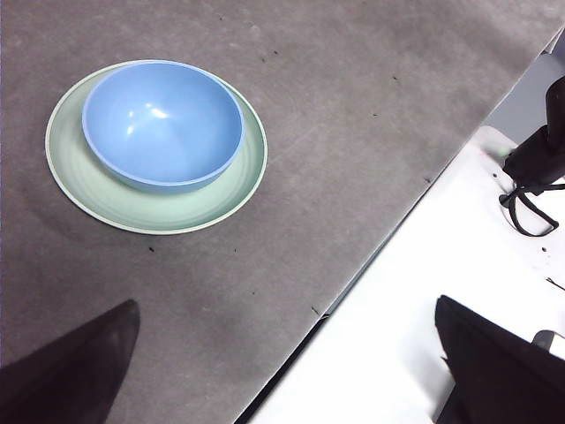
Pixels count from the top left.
the blue bowl span across: 0.14 metres
